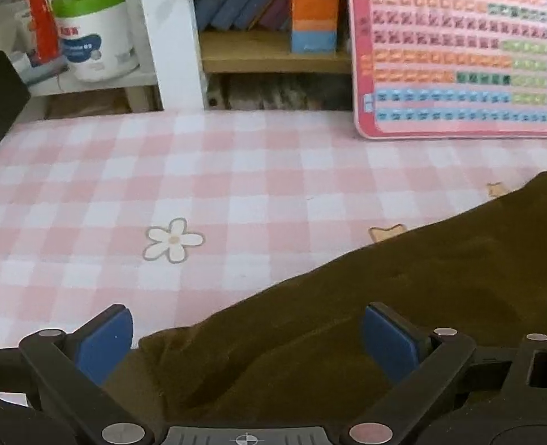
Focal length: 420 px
What's the straight distance from the spot at (258, 435) over to the spot at (39, 156)?
A. 0.356 m
B. 0.210 m

A. 0.356 m

I'd like to know how much farther the spot at (215, 308) is than the spot at (276, 406) from where the camera is.
A. 0.507 m
B. 0.058 m
C. 0.246 m
D. 0.119 m

B. 0.058 m

Estimate the distance between the camera and the spot at (511, 55).
A. 1.509 m
B. 0.687 m
C. 0.313 m
D. 0.142 m

C. 0.313 m

Along the viewing direction, how far away is the spot at (283, 193)?
A. 0.490 m
B. 0.107 m
C. 0.178 m
D. 0.295 m

D. 0.295 m

